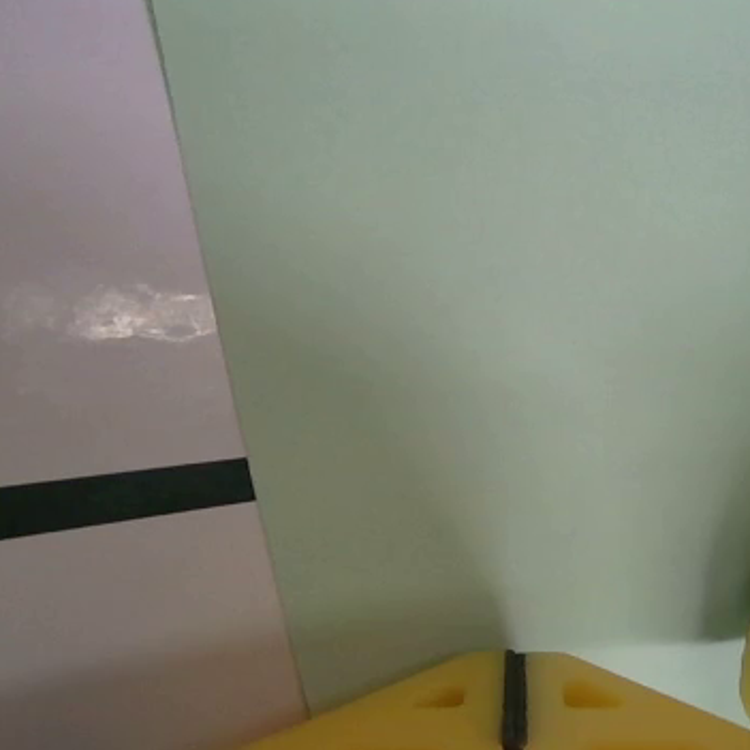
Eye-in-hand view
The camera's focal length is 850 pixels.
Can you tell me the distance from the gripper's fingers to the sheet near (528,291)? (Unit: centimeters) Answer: About 4.4 centimeters from the sheet near (528,291).
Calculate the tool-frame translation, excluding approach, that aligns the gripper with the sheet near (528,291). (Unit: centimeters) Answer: It's 0.1 centimeters right and 4.0 centimeters up in the gripper's frame.
